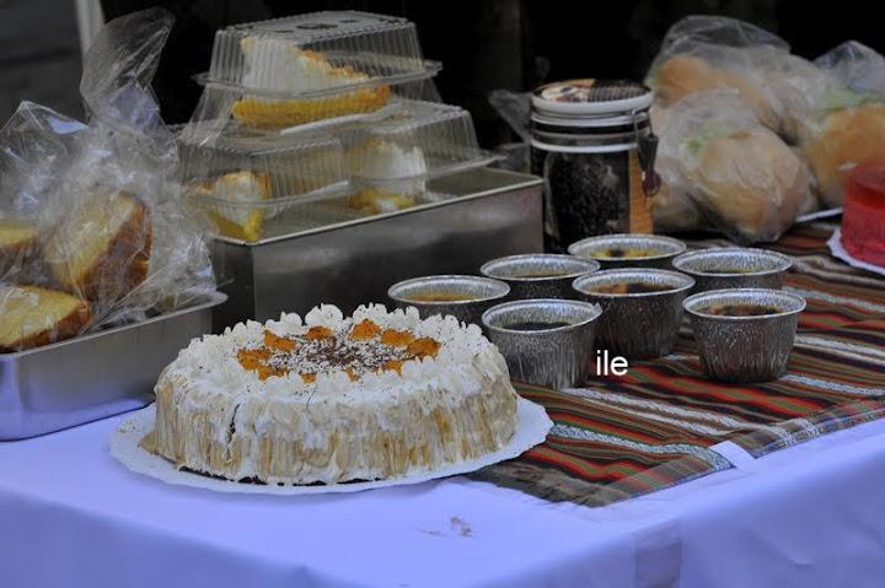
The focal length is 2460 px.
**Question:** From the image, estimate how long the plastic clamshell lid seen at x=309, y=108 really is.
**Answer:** Roughly 0.2 m

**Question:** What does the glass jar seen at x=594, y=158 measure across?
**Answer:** Roughly 0.1 m

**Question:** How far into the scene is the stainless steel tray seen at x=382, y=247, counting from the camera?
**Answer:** Roughly 2.1 m

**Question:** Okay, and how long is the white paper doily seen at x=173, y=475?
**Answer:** Roughly 0.3 m

